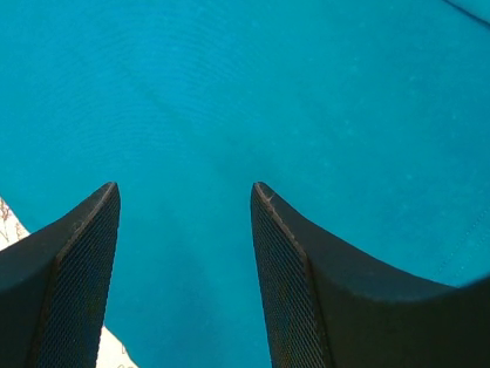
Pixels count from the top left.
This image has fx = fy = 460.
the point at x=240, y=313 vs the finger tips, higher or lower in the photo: lower
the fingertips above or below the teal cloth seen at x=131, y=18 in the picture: below
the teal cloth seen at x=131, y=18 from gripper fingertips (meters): 0.172
